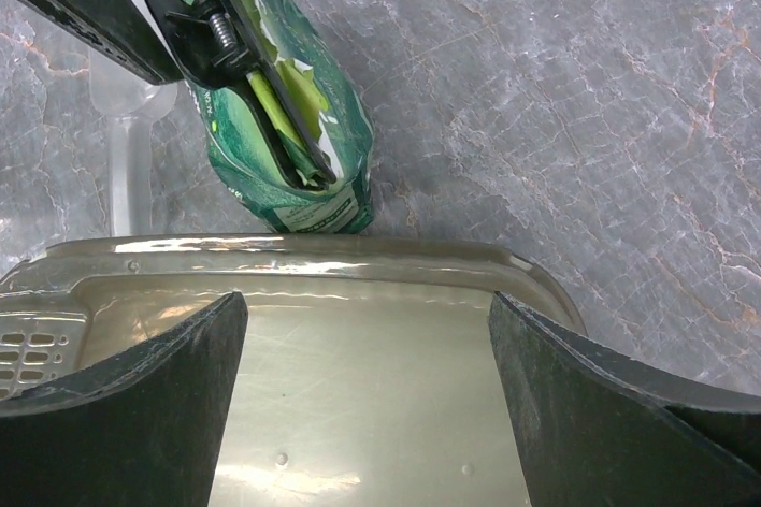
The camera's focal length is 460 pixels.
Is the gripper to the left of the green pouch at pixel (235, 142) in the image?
no
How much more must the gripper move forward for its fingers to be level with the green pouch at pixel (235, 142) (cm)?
8.2 centimeters
